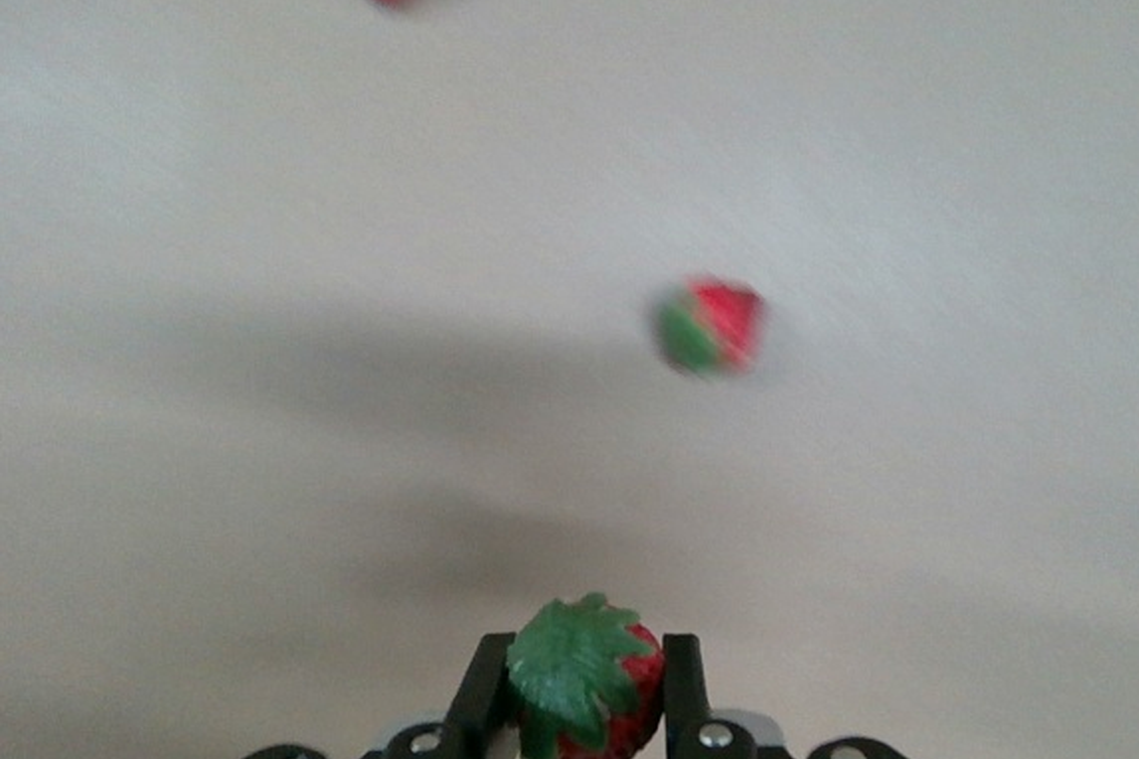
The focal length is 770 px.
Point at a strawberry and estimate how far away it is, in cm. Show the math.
Pixel: (585, 662)
Edge pixels: (509, 682), (660, 682)
Apparent span = 660 - 509 = 151 px
Real span ≈ 2.8 cm
Depth = focal length * real span / apparent span = 770 * 2.8 / 151 = 14.3 cm
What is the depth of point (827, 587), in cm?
28.0
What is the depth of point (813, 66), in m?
0.256
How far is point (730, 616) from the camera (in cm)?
28.1
